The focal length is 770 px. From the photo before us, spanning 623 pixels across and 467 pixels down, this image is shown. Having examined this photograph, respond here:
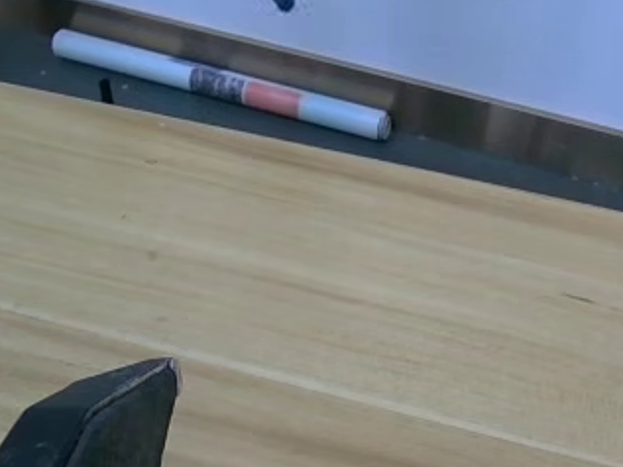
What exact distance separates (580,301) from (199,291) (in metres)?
0.13

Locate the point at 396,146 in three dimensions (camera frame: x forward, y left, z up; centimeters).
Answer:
(124.4, -13.8, 13.9)

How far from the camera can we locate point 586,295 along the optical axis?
0.26 meters

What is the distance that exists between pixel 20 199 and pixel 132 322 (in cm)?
7.9

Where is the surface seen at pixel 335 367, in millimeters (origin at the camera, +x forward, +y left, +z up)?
(242, -8, -43)

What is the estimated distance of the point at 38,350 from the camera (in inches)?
10.02

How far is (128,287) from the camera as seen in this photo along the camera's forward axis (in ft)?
0.89

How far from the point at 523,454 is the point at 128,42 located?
1249mm

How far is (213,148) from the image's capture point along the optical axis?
0.32 metres

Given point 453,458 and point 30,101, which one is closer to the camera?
point 453,458

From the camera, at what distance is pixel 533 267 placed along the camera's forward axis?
265 mm

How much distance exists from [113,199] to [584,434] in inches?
7.50

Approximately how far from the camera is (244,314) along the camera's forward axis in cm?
25.9

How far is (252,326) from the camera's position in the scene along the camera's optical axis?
256mm

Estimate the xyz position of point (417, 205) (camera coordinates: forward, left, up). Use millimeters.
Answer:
(290, -40, 10)

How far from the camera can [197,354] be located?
0.25 m

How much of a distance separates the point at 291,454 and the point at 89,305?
0.298ft

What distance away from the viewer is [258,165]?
30.9cm

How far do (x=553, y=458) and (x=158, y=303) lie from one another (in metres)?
0.14

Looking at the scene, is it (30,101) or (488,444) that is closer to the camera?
(488,444)

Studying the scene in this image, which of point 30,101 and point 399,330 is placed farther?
point 30,101
